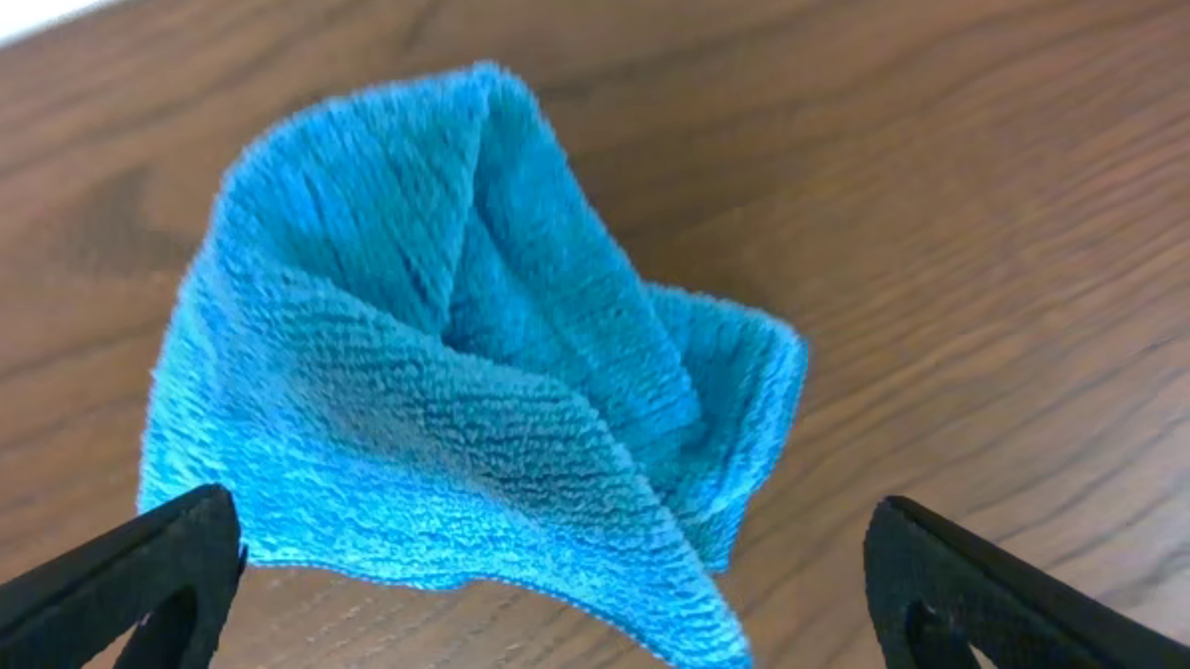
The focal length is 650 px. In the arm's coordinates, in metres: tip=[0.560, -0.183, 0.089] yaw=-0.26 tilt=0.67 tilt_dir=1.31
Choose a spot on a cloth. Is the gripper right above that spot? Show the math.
Cloth: pixel (470, 411)
Spot straight below the gripper: (547, 523)
Offset right in the picture: about -0.015 m
Offset up in the picture: about 0.022 m
Picture right, in the arm's axes = (cos(yaw), sin(yaw)) = (cos(-0.26), sin(-0.26)) = (0.966, -0.257)
Picture up, in the arm's axes = (-sin(yaw), cos(yaw)) = (0.257, 0.966)
Move = offset right * picture right + offset up * picture up = -0.015 * (0.966, -0.257) + 0.022 * (0.257, 0.966) = (-0.009, 0.025) m
Target = tip + move = (0.560, -0.183) + (-0.009, 0.025) = (0.551, -0.158) m
Distance to move = sqrt((-0.009)^2 + 0.025^2) = 0.027 m
Lined up (within 0.02 m)? 0.027 >= 0.02, so no
